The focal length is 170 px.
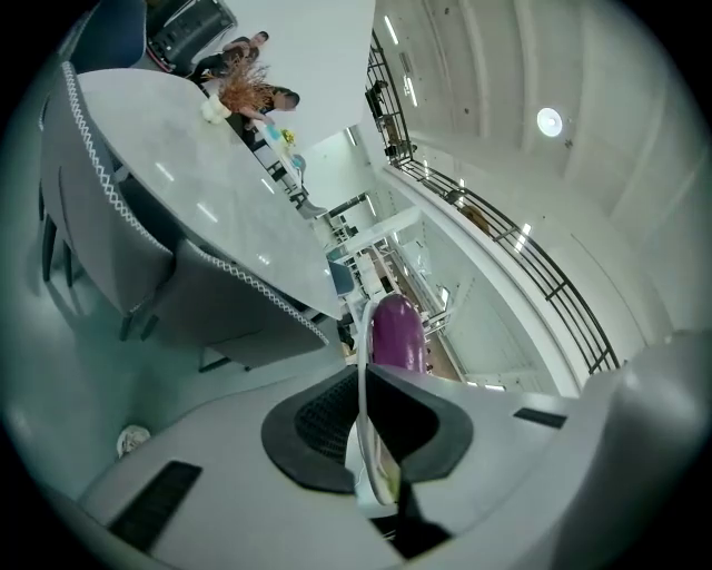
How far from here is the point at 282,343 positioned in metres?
0.36

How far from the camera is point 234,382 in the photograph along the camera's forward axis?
0.77 metres

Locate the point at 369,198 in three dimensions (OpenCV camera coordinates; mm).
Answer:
(434, -3304, 6175)

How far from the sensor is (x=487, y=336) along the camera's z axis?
3.22 meters

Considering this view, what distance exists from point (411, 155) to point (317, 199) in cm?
365.1

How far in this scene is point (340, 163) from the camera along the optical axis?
513.4cm

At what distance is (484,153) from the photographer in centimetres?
351.5

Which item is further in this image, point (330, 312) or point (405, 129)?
point (405, 129)

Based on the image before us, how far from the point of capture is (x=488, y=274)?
6.910 feet

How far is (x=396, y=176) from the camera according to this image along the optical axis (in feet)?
13.36

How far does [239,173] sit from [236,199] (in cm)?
17.4

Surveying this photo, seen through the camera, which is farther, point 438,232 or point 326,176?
point 326,176

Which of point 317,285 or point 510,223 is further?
point 510,223

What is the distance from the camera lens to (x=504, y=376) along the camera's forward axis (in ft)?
8.48

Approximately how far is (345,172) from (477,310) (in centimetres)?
598.8

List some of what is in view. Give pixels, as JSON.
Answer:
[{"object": "plate", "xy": [363, 366]}, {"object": "eggplant", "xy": [394, 332]}]

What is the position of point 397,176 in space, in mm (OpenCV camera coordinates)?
(1049, -2881, 4045)

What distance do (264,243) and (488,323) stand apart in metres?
4.13
